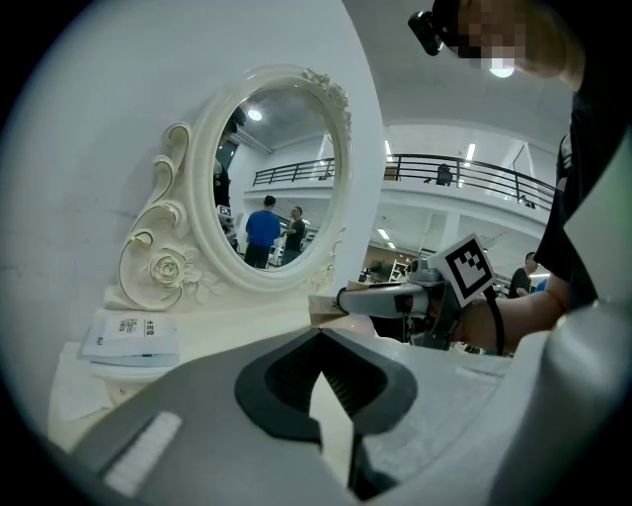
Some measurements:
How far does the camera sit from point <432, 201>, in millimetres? About 2343 millimetres from the camera.
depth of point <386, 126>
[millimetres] It's roughly 3335 millimetres from the lens.
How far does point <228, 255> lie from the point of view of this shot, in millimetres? 271 millimetres.
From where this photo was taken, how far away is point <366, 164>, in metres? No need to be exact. Roughly 0.74 metres from the viewpoint.
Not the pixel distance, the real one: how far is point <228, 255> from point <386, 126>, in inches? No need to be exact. Straight line: 209 inches.
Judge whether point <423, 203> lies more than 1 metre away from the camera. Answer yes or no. yes
